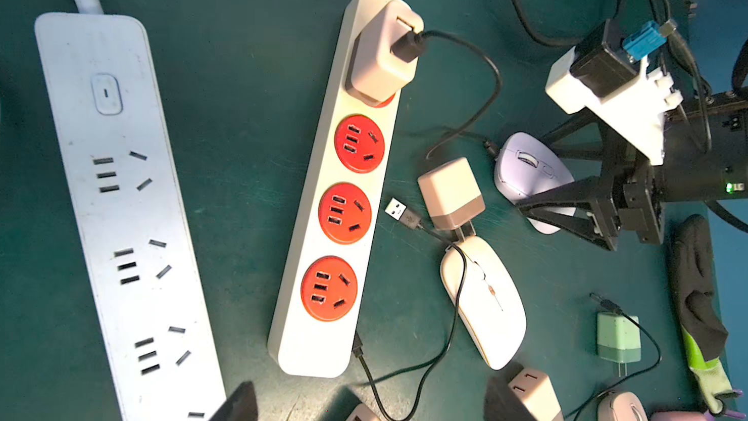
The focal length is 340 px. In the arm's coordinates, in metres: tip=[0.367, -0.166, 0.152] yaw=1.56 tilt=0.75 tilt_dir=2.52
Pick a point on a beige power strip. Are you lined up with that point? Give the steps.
Beige power strip: pixel (313, 351)
Going straight down, the gripper lands at: (267, 302)
Error right in the picture ~ 0.021 m
Error up in the picture ~ -0.024 m
Picture right, in the arm's axes = (cos(yaw), sin(yaw)) = (cos(1.56), sin(1.56)) = (0.011, 1.000)
Picture up, in the arm's axes = (-sin(yaw), cos(yaw)) = (-1.000, 0.011)
Move = error right * picture right + error up * picture up = 0.021 * (0.011, 1.000) + (-0.024) * (-1.000, 0.011) = (0.024, 0.021) m
Target = tip + move = (0.367, -0.166) + (0.024, 0.021) = (0.391, -0.145) m
Length of the move = sqrt(0.024**2 + 0.021**2) = 0.032 m
Lined up (within 0.02 m)? 0.032 >= 0.02, so no
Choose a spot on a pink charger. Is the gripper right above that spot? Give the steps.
Pink charger: pixel (383, 58)
Going straight down, the gripper lands at: (267, 302)
Error right in the picture ~ 0.040 m
Error up in the picture ~ 0.127 m
Picture right, in the arm's axes = (cos(yaw), sin(yaw)) = (cos(1.56), sin(1.56)) = (0.011, 1.000)
Picture up, in the arm's axes = (-sin(yaw), cos(yaw)) = (-1.000, 0.011)
Move = error right * picture right + error up * picture up = 0.040 * (0.011, 1.000) + 0.127 * (-1.000, 0.011) = (-0.127, 0.041) m
Target = tip + move = (0.367, -0.166) + (-0.127, 0.041) = (0.240, -0.125) m
Length of the move = sqrt((-0.127)**2 + 0.041**2) = 0.133 m
Lined up (within 0.02 m)? 0.133 >= 0.02, so no
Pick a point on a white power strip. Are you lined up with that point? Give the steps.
White power strip: pixel (123, 203)
Going straight down, the gripper lands at: (267, 302)
Error right in the picture ~ -0.076 m
Error up in the picture ~ 0.054 m
Picture right, in the arm's axes = (cos(yaw), sin(yaw)) = (cos(1.56), sin(1.56)) = (0.011, 1.000)
Picture up, in the arm's axes = (-sin(yaw), cos(yaw)) = (-1.000, 0.011)
Move = error right * picture right + error up * picture up = -0.076 * (0.011, 1.000) + 0.054 * (-1.000, 0.011) = (-0.055, -0.075) m
Target = tip + move = (0.367, -0.166) + (-0.055, -0.075) = (0.312, -0.241) m
Length of the move = sqrt((-0.055)**2 + (-0.075)**2) = 0.093 m
Lined up (within 0.02 m)? 0.093 >= 0.02, so no
